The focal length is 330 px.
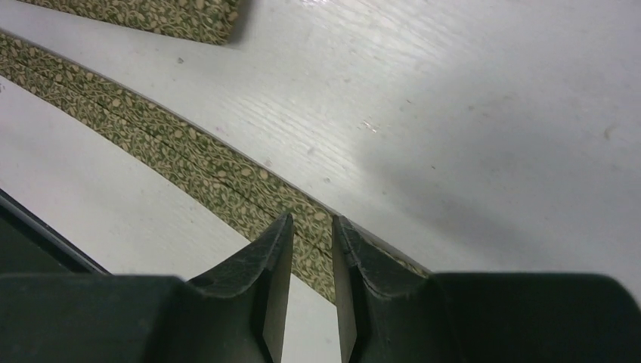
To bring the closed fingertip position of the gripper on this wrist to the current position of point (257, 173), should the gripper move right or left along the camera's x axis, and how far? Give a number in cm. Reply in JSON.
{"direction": "left", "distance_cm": 3.9}

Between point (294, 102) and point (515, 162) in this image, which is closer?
point (515, 162)

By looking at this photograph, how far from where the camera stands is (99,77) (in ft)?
0.82

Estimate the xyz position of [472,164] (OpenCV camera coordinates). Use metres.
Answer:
(0.088, -0.010, 0.187)

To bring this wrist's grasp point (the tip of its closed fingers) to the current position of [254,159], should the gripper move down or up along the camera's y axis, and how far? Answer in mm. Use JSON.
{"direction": "up", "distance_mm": 34}

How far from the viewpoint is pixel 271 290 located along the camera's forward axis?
84 mm

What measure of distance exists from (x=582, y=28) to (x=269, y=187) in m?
0.19

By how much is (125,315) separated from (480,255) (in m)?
0.21

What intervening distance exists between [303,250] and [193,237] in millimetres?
99

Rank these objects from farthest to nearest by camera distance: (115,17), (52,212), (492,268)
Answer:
1. (52,212)
2. (115,17)
3. (492,268)

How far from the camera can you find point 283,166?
22.6cm

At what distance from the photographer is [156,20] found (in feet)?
0.72

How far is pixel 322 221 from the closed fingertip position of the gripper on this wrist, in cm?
7.5

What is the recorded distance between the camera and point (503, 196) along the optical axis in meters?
0.19

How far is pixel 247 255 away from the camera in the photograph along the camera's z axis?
94mm

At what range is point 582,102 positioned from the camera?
0.533 ft

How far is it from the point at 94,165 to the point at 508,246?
0.33m

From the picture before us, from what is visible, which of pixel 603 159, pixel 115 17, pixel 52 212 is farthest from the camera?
pixel 52 212

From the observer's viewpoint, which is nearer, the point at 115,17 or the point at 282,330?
the point at 282,330

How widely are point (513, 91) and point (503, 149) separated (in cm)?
3.1

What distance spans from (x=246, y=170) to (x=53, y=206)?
0.743 ft

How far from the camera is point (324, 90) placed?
0.20 metres

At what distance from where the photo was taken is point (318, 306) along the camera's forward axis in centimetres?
24.9

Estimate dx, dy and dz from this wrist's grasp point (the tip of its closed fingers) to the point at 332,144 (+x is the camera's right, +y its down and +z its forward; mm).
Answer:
(12, -41, 61)

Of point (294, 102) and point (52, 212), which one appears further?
point (52, 212)

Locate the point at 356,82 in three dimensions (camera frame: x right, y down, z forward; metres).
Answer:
(0.023, -0.058, 0.195)

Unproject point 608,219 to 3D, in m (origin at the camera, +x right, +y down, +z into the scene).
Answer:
(0.155, 0.021, 0.173)
